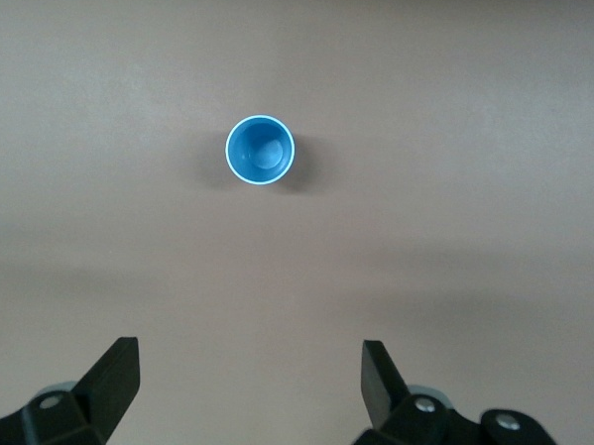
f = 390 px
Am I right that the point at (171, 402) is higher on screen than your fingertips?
No.
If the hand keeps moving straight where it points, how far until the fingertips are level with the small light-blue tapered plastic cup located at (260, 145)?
0.390 metres ahead.
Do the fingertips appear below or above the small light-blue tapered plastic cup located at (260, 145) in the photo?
In the photo, the fingertips are below the small light-blue tapered plastic cup located at (260, 145).
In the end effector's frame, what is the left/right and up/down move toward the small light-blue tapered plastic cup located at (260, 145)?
It's 0.012 metres to the left and 0.105 metres up.
